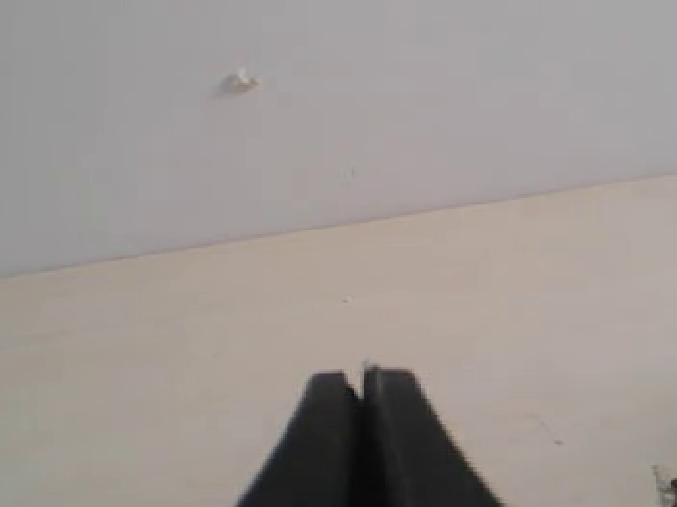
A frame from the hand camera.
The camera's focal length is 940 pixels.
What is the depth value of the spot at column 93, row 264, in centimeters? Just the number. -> 70.8
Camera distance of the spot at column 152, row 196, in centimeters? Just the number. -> 70.1
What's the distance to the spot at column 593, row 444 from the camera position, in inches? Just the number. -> 19.2
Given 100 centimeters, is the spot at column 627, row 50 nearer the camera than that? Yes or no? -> Yes.
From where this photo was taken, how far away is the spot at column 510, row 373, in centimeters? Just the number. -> 55.0
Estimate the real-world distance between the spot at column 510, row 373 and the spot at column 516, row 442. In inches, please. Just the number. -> 2.5
